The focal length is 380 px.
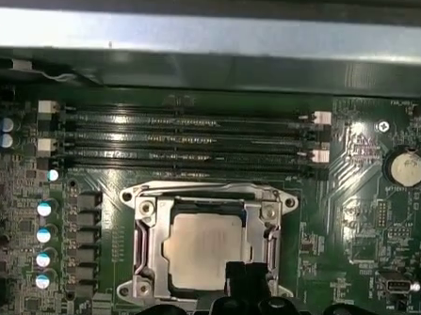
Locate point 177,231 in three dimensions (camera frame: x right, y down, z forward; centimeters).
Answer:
(-1.8, 4.1, 21.3)

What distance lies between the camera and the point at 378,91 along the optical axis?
0.186 meters

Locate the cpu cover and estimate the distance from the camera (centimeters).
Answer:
(206, 208), 21.4 centimeters

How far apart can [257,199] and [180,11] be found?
0.526ft

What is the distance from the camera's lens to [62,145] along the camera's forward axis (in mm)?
208

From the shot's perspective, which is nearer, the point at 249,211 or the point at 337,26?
the point at 337,26

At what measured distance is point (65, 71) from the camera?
0.189 meters

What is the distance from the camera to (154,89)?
20.8 centimetres

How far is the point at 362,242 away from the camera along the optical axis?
0.219 m

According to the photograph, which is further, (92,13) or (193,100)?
(193,100)

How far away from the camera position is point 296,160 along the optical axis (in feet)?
0.700

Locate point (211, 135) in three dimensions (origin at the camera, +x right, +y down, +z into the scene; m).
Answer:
(0.001, -0.013, 0.214)

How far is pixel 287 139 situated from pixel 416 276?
4.42 inches

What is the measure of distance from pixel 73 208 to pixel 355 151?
166 millimetres

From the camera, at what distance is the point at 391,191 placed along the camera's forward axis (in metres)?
0.216

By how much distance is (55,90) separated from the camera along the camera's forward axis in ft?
0.700

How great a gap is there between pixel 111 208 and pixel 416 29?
188mm
